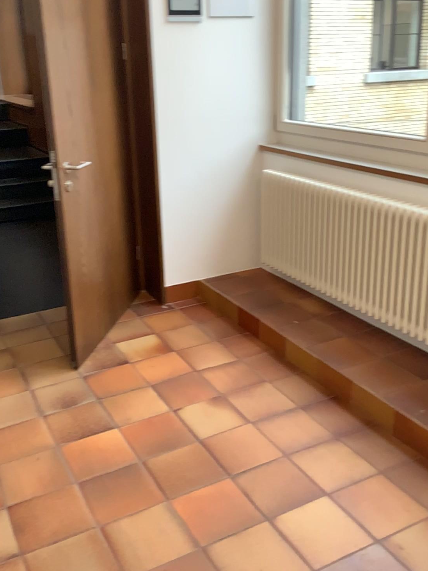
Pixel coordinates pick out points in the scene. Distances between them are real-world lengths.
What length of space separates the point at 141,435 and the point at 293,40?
2.54 metres

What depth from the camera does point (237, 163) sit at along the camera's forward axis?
3.86 metres

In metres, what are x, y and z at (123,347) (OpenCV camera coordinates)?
(-0.48, 0.33, 3.34)

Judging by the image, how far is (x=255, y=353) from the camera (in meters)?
3.28

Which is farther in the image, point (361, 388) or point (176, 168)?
point (176, 168)

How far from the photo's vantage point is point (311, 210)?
11.0ft

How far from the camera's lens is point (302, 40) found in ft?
12.4

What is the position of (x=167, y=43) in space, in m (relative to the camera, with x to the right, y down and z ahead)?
(-0.26, -1.35, 3.38)

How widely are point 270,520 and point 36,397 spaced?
50.5 inches

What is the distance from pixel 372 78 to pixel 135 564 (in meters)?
3.52

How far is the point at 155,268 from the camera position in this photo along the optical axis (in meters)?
3.81

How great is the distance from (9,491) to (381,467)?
1362 mm

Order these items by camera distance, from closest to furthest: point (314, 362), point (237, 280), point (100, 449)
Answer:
point (100, 449)
point (314, 362)
point (237, 280)

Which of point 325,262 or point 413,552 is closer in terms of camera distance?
point 413,552

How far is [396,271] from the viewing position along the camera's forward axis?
2.86 m

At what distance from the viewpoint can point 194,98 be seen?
357cm

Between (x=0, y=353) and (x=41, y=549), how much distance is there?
58.7 inches

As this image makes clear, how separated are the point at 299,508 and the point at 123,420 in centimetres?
87

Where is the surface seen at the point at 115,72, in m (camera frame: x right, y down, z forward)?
(-0.59, -1.26, 3.61)

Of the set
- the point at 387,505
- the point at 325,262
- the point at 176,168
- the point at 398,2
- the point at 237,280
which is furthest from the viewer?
the point at 398,2

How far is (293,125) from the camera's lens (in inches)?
145

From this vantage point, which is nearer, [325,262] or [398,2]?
[325,262]

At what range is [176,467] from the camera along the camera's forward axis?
239 cm
